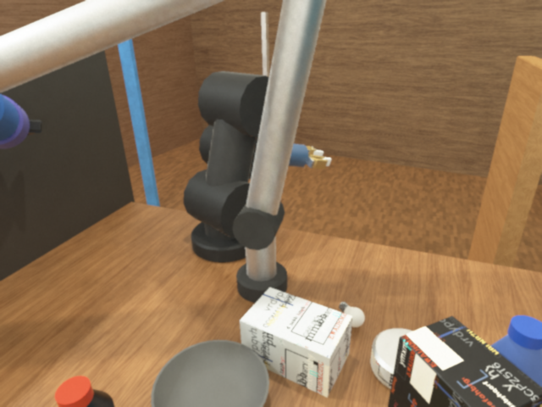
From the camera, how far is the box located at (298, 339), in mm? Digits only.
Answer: 467
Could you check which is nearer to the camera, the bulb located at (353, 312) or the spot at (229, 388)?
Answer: spot at (229, 388)
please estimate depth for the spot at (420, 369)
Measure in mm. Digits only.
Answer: 333
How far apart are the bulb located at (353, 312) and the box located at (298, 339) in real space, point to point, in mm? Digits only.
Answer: 135
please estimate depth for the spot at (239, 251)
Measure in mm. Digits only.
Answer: 735
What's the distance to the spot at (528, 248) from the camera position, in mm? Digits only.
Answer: 2391
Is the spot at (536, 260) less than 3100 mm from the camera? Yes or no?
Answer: Yes.
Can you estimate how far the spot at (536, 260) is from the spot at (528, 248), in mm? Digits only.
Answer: 134
